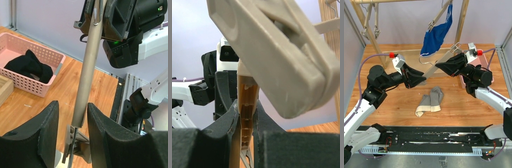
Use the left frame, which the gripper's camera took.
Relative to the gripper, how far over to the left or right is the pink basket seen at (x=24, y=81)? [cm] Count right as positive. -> -17.6
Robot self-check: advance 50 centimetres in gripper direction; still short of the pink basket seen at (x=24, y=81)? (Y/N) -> N
